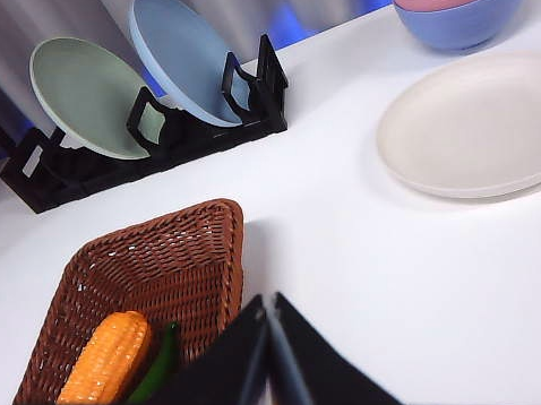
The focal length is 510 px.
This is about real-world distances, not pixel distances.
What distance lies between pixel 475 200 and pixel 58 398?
0.395 metres

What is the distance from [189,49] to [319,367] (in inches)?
24.78

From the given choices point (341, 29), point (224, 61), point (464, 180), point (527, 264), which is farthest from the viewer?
point (341, 29)

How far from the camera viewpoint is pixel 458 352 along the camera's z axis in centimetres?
36.1

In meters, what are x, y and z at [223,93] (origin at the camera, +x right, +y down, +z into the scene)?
(-0.058, -0.134, 0.627)

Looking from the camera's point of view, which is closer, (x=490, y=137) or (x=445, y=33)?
(x=490, y=137)

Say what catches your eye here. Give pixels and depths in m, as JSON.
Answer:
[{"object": "green plate", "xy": [91, 97], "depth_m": 0.681}, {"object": "basket", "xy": [181, 261], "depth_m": 0.512}, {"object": "corn", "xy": [108, 358], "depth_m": 0.408}, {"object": "blue plate", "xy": [181, 58], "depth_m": 0.646}, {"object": "dark-green cucumber", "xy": [159, 362], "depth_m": 0.411}, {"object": "white plate", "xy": [492, 120], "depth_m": 0.501}]

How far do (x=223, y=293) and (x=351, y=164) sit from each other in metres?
0.225

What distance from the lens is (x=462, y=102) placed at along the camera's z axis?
537 mm

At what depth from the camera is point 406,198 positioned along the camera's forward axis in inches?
18.98

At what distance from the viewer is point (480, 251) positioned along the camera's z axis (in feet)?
1.346

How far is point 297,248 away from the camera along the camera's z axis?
496 millimetres

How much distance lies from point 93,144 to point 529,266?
0.485 m

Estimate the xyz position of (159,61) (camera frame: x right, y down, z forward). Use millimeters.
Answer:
(-124, -157, 569)

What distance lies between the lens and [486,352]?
0.353 metres

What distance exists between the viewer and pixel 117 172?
70.0cm

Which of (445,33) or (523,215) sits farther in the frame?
(445,33)

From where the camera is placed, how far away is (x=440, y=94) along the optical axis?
550 mm
